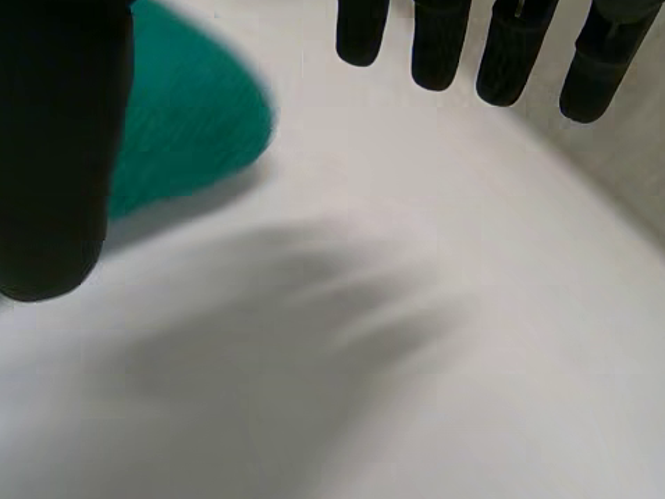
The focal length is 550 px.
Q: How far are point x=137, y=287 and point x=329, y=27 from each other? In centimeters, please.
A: 38.2
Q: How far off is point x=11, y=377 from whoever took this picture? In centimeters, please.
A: 14.3
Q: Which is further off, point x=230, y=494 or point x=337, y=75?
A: point x=337, y=75
